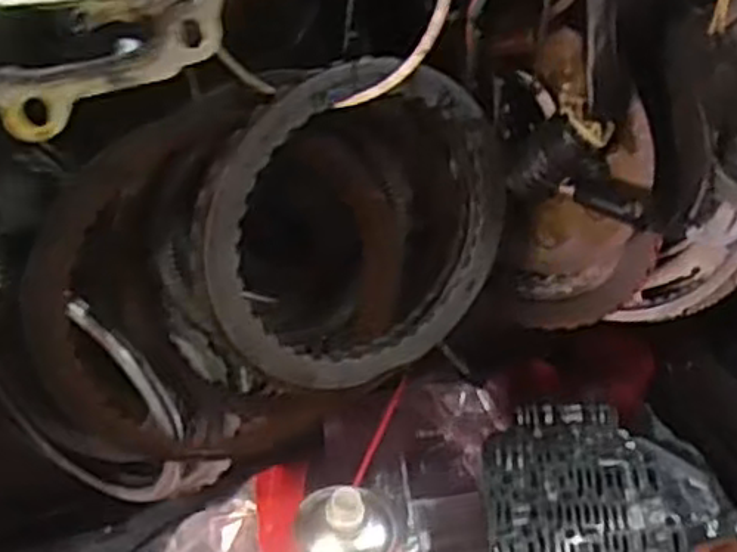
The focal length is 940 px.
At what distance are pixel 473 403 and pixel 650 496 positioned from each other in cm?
15.6

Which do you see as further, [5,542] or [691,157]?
[5,542]

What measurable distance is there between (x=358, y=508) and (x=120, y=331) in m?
0.17

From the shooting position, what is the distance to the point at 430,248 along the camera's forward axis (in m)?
0.53

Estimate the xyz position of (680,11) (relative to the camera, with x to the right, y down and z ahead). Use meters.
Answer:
(0.165, -0.141, 0.509)

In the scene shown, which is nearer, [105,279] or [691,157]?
[105,279]

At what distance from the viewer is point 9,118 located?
299mm

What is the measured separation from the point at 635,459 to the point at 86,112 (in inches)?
18.35

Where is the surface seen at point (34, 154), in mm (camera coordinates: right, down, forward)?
(-180, -66, 501)

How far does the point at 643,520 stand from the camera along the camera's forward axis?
684 mm

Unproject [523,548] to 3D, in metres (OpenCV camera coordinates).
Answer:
(0.112, 0.196, 0.685)

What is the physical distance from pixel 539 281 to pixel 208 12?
0.34 meters

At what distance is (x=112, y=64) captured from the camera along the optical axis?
0.31 meters

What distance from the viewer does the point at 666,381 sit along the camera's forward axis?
2.729ft

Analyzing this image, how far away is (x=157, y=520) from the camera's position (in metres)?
0.76

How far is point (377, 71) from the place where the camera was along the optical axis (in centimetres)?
45.4

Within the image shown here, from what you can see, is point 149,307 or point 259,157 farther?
point 149,307

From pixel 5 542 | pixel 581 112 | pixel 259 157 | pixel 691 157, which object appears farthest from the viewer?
pixel 5 542

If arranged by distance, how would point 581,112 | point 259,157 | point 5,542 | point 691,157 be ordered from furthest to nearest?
point 5,542 > point 691,157 > point 581,112 > point 259,157

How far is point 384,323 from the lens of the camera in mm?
526

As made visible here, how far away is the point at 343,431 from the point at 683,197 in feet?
1.22

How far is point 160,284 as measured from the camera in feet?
1.61

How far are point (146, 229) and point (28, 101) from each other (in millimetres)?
178
